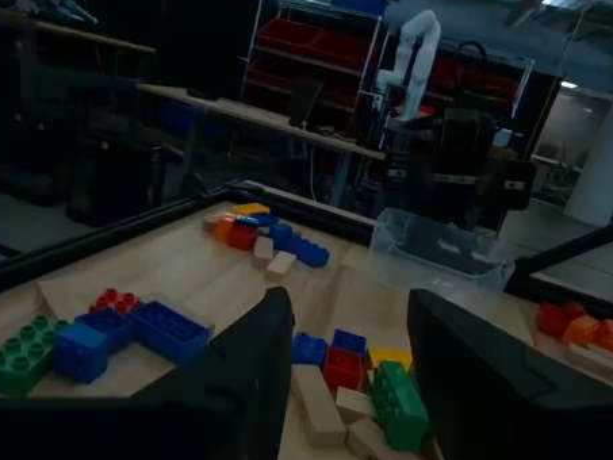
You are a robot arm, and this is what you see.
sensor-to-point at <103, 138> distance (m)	2.42
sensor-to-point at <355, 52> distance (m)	3.35
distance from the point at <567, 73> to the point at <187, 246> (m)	4.08
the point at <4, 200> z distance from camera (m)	2.61
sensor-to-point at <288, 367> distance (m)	0.10
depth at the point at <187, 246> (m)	0.58
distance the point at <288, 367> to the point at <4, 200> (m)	3.09
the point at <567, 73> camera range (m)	3.63
